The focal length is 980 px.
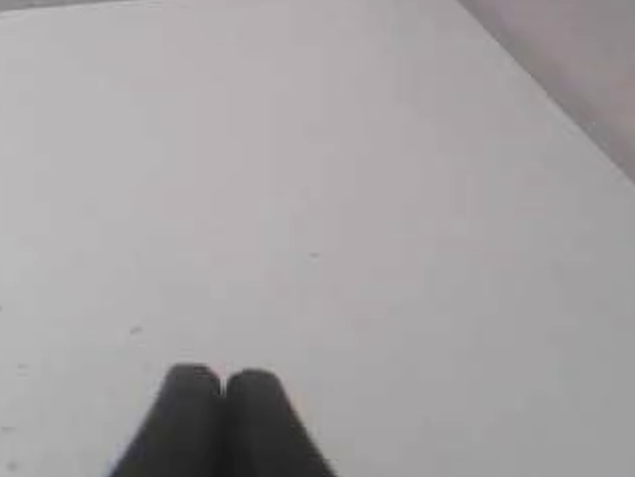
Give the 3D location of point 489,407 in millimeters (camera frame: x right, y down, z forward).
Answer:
(63, 63, 382)

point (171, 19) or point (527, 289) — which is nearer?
point (527, 289)

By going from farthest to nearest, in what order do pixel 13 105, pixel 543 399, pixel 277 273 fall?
1. pixel 13 105
2. pixel 277 273
3. pixel 543 399

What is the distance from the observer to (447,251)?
0.464m

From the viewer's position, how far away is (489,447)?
1.198 feet

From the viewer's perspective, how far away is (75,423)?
1.253ft

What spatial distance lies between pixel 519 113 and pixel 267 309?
217 millimetres

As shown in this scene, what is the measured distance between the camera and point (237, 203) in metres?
0.507

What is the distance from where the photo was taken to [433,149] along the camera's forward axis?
0.541m

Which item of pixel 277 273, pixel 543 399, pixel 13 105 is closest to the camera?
pixel 543 399

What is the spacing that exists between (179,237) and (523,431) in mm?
193

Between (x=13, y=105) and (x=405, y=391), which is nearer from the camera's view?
(x=405, y=391)

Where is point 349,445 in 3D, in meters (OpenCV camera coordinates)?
(0.011, 0.075, 0.368)

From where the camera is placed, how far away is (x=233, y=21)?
715 millimetres

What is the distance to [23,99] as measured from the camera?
2.046ft

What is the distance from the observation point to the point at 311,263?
18.16 inches

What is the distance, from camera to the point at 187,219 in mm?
497

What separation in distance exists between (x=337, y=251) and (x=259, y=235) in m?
0.041

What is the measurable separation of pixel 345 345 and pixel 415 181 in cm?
13.2

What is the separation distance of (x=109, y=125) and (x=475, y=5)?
29.3cm

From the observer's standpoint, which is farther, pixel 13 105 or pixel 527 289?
pixel 13 105

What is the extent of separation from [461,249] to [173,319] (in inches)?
5.38

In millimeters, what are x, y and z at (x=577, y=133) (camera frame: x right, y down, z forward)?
(139, -57, 547)
